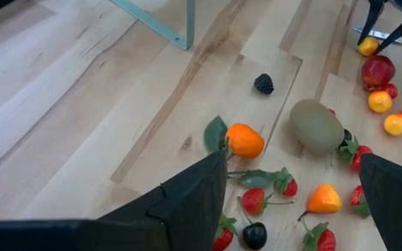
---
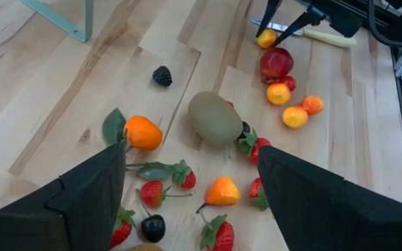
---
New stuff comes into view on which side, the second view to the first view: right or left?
left
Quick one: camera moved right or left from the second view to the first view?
left
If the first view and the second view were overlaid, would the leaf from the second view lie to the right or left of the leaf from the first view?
left
